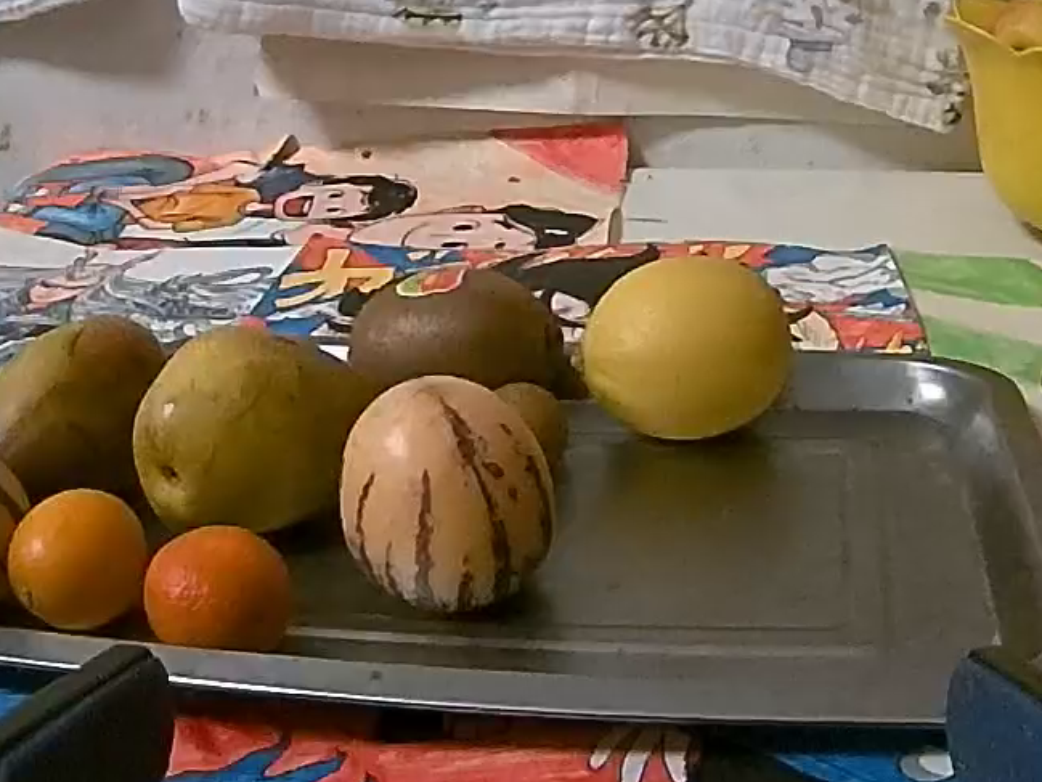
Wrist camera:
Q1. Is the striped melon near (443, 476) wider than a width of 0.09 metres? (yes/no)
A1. No.

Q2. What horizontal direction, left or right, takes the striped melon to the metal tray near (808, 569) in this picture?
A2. Right.

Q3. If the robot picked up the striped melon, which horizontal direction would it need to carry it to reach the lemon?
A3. Right.

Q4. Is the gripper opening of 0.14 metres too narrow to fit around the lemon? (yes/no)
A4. No.

